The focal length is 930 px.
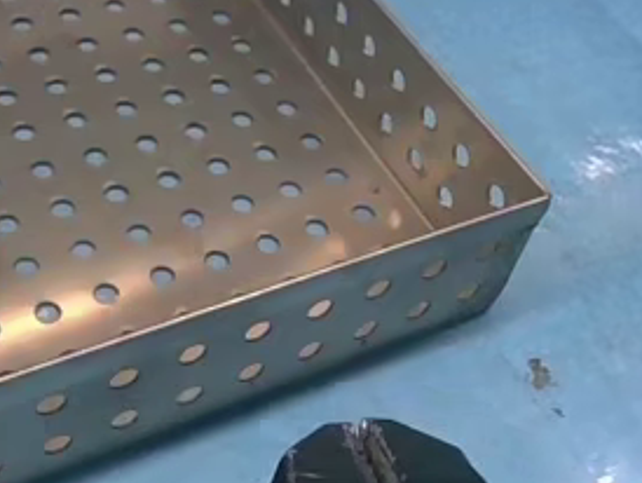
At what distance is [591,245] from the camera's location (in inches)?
11.01

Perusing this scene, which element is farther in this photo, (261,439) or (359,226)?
(359,226)

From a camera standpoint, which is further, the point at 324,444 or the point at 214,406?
the point at 214,406

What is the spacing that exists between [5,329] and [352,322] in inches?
3.38

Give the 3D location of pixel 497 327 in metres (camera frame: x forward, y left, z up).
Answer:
(0.254, -0.047, -0.023)

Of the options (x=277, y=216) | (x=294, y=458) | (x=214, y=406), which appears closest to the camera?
(x=294, y=458)

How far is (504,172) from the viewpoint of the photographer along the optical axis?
0.805ft

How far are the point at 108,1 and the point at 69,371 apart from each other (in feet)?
0.558

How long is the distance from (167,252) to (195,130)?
0.162 feet

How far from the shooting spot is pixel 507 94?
317 millimetres

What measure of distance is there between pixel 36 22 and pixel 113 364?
15.6 centimetres

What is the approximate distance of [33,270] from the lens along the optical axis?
9.51 inches

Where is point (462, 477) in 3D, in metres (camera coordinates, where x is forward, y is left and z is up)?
(0.083, -0.013, -0.021)

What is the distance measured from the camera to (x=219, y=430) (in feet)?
0.726

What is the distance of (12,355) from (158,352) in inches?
1.96

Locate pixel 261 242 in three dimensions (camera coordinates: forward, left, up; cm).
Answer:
(25.9, 1.7, -0.1)

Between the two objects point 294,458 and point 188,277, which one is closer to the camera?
point 294,458

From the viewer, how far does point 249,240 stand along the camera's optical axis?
257 millimetres

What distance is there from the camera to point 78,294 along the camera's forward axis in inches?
9.32

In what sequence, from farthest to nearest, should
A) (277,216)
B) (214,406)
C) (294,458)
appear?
(277,216) → (214,406) → (294,458)

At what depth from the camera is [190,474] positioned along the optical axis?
213 mm

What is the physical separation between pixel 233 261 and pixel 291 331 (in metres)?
0.043

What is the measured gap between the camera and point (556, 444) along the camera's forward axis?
0.770 feet
